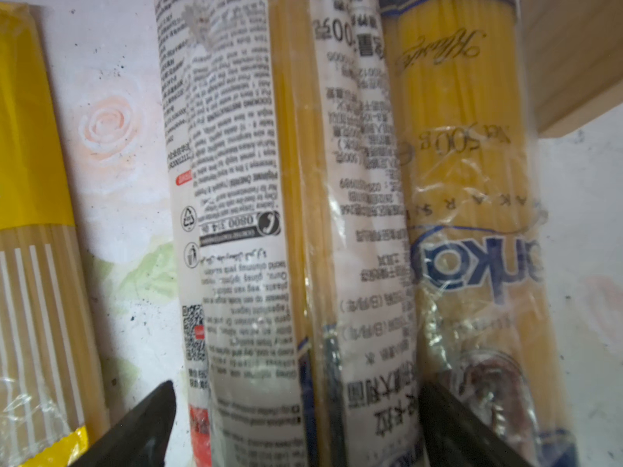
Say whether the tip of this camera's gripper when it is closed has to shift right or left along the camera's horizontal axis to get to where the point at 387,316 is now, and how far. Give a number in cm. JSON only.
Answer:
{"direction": "right", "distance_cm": 3.0}

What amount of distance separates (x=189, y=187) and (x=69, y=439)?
119 mm

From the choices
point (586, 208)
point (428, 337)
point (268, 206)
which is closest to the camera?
point (268, 206)

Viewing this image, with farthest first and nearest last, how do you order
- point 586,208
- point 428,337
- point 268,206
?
point 586,208 → point 428,337 → point 268,206

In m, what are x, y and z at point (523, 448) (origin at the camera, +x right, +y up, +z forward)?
(0.072, -0.069, 0.089)

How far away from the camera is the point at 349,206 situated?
0.081 meters

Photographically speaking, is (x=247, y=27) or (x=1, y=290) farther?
(x=1, y=290)

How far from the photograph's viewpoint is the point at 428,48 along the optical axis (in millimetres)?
113

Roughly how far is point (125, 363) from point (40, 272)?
0.196 ft

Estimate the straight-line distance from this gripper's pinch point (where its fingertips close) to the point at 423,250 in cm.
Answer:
7.1

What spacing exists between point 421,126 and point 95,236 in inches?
7.06

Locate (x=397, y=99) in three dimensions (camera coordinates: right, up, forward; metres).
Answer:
(0.036, 0.052, 0.116)

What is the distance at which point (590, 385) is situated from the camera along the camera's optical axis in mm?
121

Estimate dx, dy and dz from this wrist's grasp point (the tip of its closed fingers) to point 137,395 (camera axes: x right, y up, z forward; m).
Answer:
(-0.088, -0.027, 0.041)

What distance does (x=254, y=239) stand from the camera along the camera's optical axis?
0.078m

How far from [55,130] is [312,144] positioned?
0.173 m

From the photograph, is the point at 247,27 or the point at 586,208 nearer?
the point at 247,27

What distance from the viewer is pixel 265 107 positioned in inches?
3.23

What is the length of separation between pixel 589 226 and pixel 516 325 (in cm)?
7.4

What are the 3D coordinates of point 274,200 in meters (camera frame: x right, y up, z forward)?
(-0.011, 0.009, 0.078)

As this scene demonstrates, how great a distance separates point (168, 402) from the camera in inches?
3.21

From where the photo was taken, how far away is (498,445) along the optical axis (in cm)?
6.4

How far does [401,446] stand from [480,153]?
0.100 metres

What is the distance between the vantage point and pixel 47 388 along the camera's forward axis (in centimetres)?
10.9

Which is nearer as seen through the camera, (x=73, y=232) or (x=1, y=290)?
(x=1, y=290)

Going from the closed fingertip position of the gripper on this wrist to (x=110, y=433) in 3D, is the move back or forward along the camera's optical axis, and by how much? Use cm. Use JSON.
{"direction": "back", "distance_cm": 2.8}

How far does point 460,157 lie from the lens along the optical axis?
0.106 m
